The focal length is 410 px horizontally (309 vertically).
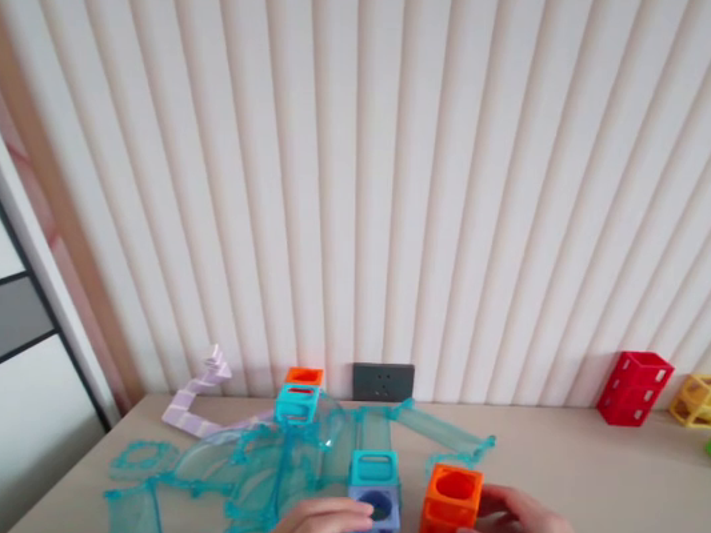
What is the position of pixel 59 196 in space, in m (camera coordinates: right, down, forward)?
(-0.325, -0.099, 0.505)

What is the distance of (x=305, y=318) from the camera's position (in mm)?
550

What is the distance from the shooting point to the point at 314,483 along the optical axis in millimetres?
415

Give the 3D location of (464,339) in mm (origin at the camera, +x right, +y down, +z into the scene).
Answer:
(150, 133, 542)

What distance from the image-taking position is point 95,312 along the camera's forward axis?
58.5cm

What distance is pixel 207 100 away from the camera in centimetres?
43.6

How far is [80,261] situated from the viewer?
54.5 centimetres

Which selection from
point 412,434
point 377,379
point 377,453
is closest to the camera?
point 377,453

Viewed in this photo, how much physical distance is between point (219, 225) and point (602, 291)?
0.47 m

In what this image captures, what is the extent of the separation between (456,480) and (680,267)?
411 mm

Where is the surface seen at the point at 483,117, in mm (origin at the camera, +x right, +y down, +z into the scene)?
(125, -187, 414)

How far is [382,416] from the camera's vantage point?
1.817 ft

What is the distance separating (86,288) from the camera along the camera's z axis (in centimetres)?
56.5

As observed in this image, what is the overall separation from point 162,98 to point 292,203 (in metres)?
0.17

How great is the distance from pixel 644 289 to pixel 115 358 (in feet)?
2.43

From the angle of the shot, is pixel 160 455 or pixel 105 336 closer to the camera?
pixel 160 455

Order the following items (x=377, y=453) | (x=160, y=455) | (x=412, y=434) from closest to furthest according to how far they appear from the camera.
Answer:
(x=377, y=453) < (x=160, y=455) < (x=412, y=434)

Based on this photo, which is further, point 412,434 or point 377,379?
point 377,379

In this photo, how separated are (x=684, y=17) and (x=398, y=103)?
0.25 m

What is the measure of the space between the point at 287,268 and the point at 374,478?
0.32 metres

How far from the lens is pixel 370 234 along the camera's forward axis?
484 millimetres

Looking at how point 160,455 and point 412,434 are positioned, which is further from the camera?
point 412,434

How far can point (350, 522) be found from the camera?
257 millimetres
